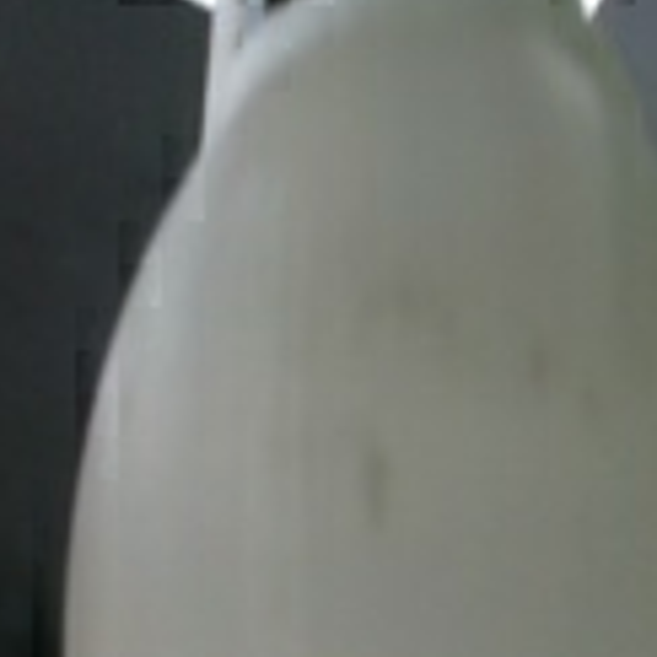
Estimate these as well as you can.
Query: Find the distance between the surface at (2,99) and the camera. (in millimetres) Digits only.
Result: 247
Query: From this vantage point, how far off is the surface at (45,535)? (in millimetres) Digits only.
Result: 380
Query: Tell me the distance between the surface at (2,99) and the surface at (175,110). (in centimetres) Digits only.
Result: 5.2
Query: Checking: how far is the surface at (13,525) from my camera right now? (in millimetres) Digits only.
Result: 378
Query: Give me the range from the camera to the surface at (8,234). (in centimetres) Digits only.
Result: 27.7
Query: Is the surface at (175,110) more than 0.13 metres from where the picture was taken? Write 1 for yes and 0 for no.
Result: 1
